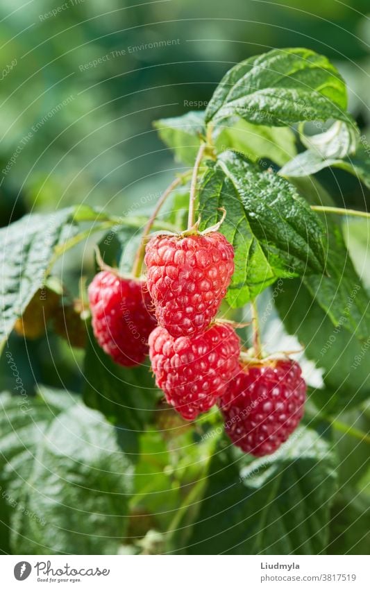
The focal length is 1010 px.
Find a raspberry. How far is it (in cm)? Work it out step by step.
Pixel: (188, 279)
Endpoints: (177, 336), (196, 234)
Size in the image = sqrt((196 - 177)^2 + (336 - 234)^2) = 104 px
Physical size ≈ 2.3 cm
Depth = focal length * physical size / size in the image = 1010 * 2.3 / 104 = 22.3 cm
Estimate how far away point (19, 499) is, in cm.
32.3
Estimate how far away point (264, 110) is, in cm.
24.7
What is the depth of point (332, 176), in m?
0.377
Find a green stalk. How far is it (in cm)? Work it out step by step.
Pixel: (194, 186)
Endpoints: (188, 230), (202, 143)
Size in the image = sqrt((202 - 188)^2 + (230 - 143)^2) = 88 px
Physical size ≈ 2.0 cm
Depth = focal length * physical size / size in the image = 1010 * 2.0 / 88 = 23.0 cm
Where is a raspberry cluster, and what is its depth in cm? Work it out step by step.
Pixel: (195, 341)
Endpoints: (105, 270), (284, 439)
Size in the image = sqrt((284 - 105)^2 + (439 - 270)^2) = 246 px
Physical size ≈ 6.0 cm
Depth = focal length * physical size / size in the image = 1010 * 6.0 / 246 = 24.6 cm
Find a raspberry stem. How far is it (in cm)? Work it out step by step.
Pixel: (150, 224)
Endpoints: (132, 272), (187, 171)
Size in the image = sqrt((187 - 132)^2 + (272 - 171)^2) = 115 px
Physical size ≈ 3.1 cm
Depth = focal length * physical size / size in the image = 1010 * 3.1 / 115 = 27.2 cm
